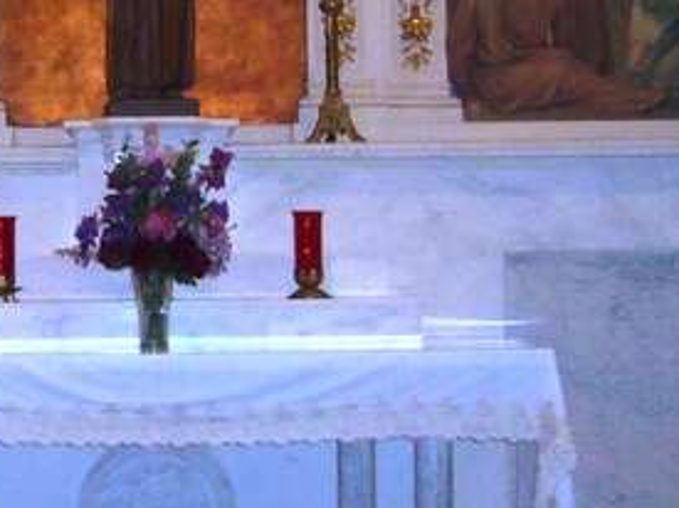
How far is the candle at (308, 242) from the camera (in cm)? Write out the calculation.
Edge pixels: (308, 208), (309, 273)
Real span ~ 20.9 cm
Span in pixels = sqrt((309 - 308)**2 + (273 - 208)**2) = 65 px
Focal length ~ 2170 px
Depth = focal length * real span / span in pixels = 2170 * 20.9 / 65 = 697.7 cm
